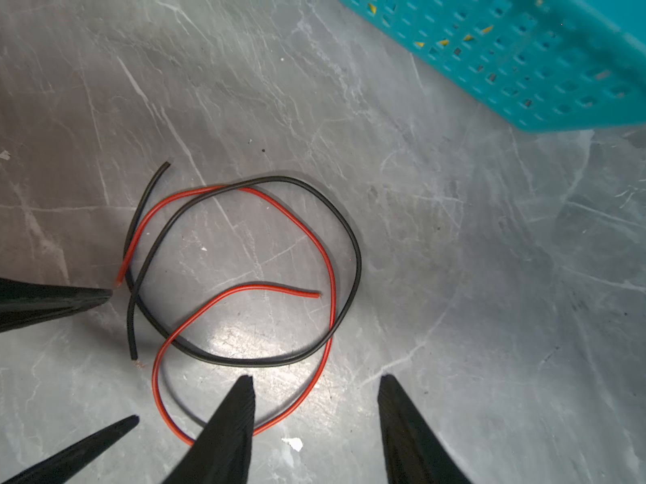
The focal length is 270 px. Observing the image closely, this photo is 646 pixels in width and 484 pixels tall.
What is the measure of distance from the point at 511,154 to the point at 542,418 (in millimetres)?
160

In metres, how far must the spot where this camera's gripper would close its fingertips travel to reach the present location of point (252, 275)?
0.095

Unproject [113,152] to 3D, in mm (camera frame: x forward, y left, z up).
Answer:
(172, 134, 53)

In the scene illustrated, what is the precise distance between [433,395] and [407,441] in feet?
0.416

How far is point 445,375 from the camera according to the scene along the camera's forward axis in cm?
17.6

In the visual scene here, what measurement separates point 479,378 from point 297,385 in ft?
0.384

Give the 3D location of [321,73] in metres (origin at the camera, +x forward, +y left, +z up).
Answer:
(0.173, 0.001, 0.101)

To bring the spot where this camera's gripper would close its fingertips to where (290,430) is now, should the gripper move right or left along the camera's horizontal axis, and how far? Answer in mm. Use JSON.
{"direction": "left", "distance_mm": 21}

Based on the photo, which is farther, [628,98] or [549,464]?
[549,464]

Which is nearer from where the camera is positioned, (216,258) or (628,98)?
(628,98)

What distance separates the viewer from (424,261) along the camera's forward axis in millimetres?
175

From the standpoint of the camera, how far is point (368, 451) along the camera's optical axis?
0.579ft

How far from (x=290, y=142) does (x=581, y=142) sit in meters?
0.188

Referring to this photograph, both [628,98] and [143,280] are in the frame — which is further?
[143,280]

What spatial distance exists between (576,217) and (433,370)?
13.0 cm

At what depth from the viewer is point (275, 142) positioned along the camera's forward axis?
0.173m

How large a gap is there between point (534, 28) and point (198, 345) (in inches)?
8.77

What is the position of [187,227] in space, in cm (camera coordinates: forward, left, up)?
(17.3, 8.7, 0.9)

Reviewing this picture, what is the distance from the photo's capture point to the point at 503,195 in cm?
17.5

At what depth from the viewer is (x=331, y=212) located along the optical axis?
0.174 m

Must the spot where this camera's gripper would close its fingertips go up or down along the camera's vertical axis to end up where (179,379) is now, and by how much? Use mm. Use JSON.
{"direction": "down", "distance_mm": 33}

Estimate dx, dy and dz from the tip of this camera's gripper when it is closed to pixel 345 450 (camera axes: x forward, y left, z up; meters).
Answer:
(0.080, -0.014, -0.075)

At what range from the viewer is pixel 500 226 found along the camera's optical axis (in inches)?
6.90

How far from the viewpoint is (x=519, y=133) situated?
0.175 meters

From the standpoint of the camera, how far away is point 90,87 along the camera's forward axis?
17.1 cm
